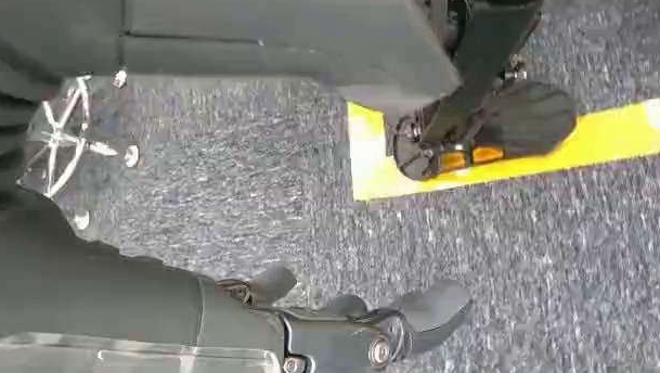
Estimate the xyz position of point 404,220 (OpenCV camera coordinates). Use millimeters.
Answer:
(119, 54, 742)

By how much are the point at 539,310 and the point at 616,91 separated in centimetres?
30.9

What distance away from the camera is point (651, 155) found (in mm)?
568

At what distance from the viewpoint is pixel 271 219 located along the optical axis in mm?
863

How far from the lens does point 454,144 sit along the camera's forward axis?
637 mm

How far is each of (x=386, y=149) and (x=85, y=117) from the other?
2.390 ft

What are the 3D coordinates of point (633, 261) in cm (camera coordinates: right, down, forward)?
(37.5, 9.3, 56.5)

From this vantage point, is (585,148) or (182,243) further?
(182,243)

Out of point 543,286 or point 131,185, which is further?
point 131,185

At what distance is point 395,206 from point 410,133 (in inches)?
4.97

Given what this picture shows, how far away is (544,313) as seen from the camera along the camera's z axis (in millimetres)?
619

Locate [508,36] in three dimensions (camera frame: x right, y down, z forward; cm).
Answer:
(13.0, -10.9, 33.3)

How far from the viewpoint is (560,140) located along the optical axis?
2.033 feet

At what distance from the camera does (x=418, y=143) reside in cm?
66.8

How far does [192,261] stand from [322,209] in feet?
1.01

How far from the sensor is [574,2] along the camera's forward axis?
648 mm

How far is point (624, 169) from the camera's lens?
58.1cm

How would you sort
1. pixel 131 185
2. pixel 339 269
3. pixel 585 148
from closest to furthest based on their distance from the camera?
pixel 585 148 → pixel 339 269 → pixel 131 185

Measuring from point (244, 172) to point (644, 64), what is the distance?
2.160ft

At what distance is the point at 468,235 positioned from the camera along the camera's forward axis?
0.68m

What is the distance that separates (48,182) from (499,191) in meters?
1.02

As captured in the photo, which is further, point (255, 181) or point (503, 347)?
point (255, 181)

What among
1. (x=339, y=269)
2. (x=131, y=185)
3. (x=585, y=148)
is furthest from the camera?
(x=131, y=185)
